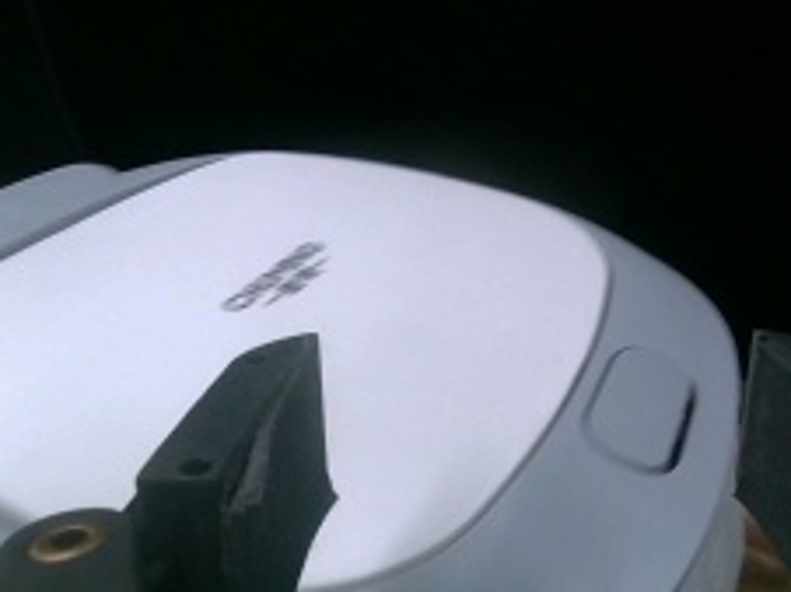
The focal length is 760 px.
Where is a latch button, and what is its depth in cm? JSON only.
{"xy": [642, 408], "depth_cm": 17.5}
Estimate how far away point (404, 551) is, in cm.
13.8
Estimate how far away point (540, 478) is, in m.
0.154
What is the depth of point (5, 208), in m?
0.223
